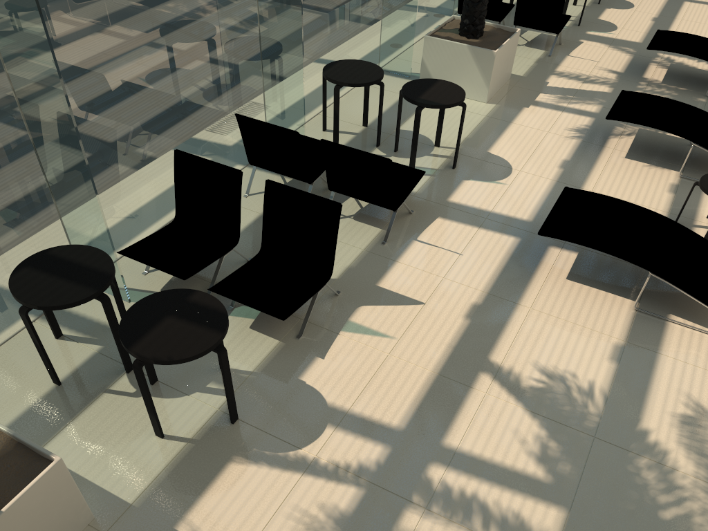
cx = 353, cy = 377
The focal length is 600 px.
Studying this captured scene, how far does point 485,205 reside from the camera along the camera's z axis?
6.35 m

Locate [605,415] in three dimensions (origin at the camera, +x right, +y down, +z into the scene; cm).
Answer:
(186, 28, 445)

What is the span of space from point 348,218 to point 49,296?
3074mm

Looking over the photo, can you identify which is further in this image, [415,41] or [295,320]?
[415,41]

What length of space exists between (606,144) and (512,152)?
1.25 metres

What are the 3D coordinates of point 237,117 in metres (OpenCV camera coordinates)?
(-1.10, -2.45, 5.67)

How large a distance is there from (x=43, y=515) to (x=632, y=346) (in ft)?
14.6

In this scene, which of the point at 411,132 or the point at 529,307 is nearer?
the point at 529,307

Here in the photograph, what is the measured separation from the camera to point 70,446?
161 inches

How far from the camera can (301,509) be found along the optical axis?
151 inches

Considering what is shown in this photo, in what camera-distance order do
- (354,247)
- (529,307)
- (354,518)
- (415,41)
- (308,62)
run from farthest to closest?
1. (415,41)
2. (308,62)
3. (354,247)
4. (529,307)
5. (354,518)

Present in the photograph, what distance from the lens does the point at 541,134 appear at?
24.6 feet

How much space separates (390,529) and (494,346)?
190 centimetres

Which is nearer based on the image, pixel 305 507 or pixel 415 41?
pixel 305 507

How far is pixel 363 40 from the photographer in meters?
7.98

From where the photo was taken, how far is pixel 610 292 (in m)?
5.44

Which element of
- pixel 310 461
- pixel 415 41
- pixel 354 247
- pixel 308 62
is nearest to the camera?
pixel 310 461

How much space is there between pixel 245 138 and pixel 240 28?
1026mm

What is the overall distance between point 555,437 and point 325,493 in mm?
1700

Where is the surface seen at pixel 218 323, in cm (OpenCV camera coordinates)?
(-86, -34, 385)

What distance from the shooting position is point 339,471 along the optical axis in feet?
13.3

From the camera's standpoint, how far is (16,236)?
4479 millimetres

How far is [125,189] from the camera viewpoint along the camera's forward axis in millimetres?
5256
